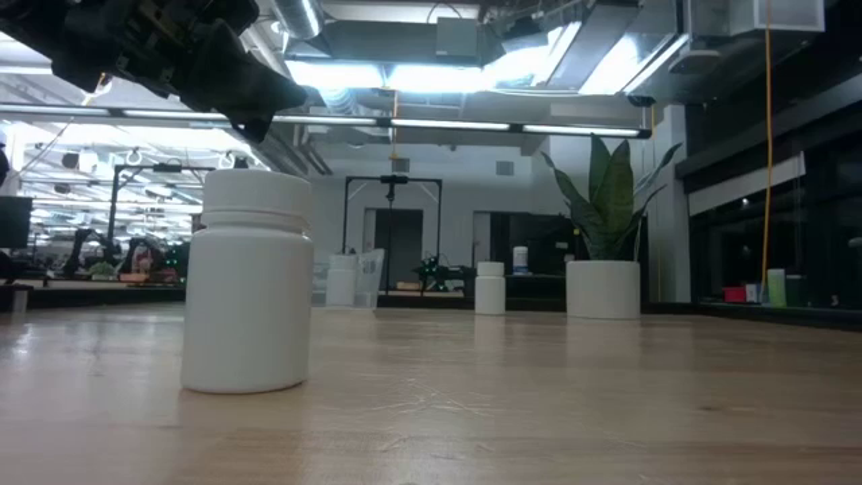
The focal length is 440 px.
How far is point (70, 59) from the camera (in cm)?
36.8
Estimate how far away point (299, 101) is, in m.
0.35
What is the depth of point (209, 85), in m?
0.34
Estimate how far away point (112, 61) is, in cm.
35.6
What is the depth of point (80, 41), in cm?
35.5
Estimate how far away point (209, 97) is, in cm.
34.1
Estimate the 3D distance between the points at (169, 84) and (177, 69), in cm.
1.5
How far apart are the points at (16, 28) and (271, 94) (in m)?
0.22
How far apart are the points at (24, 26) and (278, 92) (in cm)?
21.9
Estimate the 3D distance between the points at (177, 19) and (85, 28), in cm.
8.0
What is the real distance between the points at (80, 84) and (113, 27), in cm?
15.8
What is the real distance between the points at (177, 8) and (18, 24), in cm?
14.0
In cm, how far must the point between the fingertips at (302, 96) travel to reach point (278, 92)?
1.8
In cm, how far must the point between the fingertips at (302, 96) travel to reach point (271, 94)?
2.3
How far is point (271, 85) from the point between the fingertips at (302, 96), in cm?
2.4
